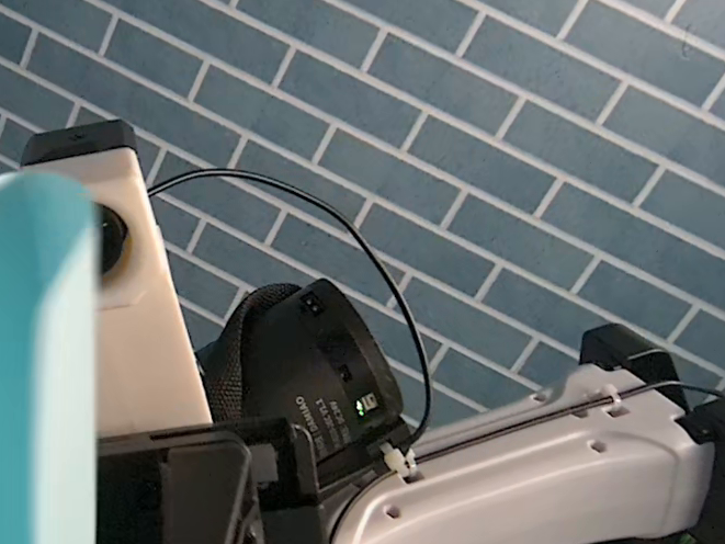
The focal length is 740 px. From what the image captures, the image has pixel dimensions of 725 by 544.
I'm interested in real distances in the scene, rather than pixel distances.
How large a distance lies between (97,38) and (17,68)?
82 millimetres

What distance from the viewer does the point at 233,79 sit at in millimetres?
666

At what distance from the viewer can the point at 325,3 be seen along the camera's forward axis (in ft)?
2.164

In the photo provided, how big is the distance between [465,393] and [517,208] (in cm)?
16.8

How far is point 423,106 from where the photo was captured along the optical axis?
2.285ft

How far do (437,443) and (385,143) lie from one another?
38.1cm

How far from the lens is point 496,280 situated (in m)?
0.750

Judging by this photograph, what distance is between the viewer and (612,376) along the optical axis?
40.2 cm

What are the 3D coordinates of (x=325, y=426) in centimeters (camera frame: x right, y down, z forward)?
(-1.6, 5.2, 27.4)

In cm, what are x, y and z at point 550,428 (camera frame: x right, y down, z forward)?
(7.3, 6.5, 37.6)

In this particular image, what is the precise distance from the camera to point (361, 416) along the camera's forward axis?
279 millimetres

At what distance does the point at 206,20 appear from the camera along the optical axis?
2.125 feet

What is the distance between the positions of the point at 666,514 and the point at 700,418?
4.2 centimetres

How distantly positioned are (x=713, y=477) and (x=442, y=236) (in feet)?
1.204

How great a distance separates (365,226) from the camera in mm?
720

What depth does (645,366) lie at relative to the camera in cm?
41.7

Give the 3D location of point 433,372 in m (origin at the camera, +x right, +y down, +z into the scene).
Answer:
(0.054, 0.090, 0.769)
